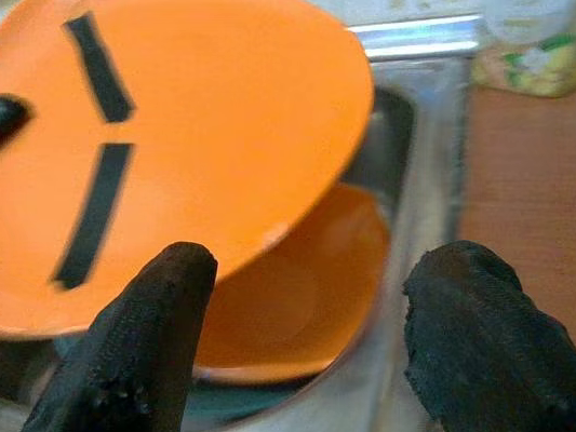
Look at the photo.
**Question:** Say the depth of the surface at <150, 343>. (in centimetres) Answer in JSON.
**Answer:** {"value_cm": 6}

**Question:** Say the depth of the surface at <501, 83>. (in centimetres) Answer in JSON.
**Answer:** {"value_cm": 35}

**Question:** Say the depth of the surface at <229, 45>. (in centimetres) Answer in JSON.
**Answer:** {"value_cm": 23}

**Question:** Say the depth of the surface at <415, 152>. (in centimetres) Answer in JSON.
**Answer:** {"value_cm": 30}

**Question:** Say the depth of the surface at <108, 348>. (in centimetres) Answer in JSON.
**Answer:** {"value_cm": 6}

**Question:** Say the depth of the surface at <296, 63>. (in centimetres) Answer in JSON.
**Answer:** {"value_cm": 21}

